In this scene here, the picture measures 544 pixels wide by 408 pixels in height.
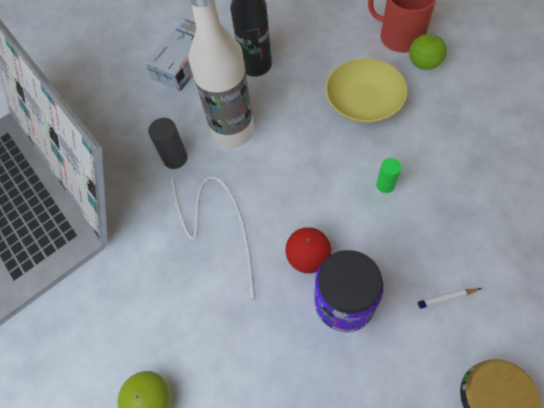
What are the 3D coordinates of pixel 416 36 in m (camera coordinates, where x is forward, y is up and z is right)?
(0.855, 0.296, 0.254)

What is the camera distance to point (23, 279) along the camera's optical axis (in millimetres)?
729

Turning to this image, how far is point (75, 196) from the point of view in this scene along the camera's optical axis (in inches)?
29.49

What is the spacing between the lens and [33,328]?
707 mm

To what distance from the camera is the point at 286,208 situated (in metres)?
0.766

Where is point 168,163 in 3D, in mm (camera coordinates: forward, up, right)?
(793, 68, -171)

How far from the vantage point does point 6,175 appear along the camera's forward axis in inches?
31.90

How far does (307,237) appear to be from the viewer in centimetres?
67.9

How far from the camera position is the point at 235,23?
78.1cm

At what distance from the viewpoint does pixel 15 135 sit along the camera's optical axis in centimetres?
84.8

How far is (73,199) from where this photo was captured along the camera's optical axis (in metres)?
0.767
